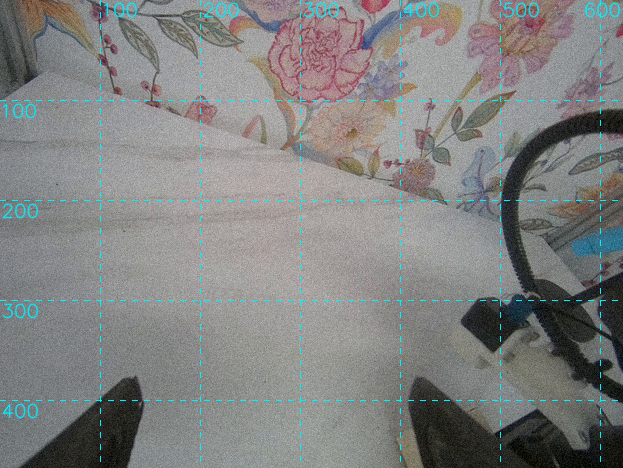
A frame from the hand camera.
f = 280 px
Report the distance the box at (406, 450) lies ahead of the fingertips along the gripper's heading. 81 mm
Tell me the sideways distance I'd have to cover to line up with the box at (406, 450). Right by 121 mm
